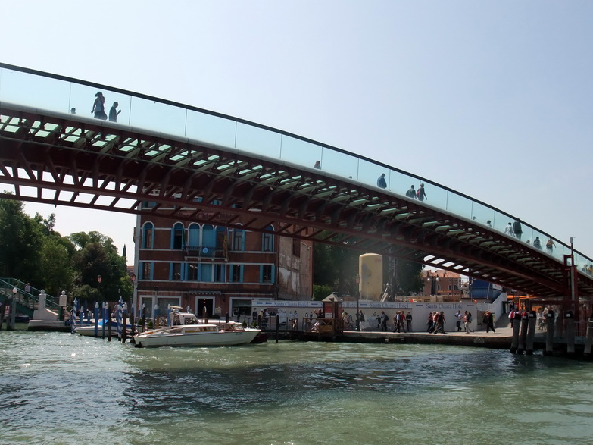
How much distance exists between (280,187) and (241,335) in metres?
11.7

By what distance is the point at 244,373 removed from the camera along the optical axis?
19476mm

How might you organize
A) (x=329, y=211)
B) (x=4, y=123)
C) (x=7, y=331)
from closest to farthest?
1. (x=4, y=123)
2. (x=329, y=211)
3. (x=7, y=331)

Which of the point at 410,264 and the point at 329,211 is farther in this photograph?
the point at 410,264

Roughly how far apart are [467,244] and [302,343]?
1042 centimetres

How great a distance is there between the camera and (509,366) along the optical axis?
23258mm

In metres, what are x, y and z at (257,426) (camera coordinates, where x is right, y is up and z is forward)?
(-0.68, -3.53, 11.14)

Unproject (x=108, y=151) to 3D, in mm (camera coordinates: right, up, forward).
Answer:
(-5348, 2024, 18474)

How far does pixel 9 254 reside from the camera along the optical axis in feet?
202

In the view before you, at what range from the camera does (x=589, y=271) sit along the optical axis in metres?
32.8

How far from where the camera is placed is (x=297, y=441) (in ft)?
32.7

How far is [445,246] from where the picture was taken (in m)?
29.6

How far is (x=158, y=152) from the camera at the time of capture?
19072mm

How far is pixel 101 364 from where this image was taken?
71.5 feet

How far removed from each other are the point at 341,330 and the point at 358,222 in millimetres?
12954

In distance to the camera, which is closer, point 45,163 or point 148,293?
point 45,163

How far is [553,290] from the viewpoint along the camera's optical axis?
36.6m

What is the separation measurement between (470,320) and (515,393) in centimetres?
2638

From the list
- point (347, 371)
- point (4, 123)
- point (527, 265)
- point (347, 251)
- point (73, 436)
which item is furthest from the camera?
point (347, 251)

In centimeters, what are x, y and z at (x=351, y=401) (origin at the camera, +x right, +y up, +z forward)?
(122, -395, 1420)

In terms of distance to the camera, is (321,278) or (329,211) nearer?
(329,211)

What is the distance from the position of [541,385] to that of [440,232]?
1100cm

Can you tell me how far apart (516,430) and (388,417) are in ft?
7.77
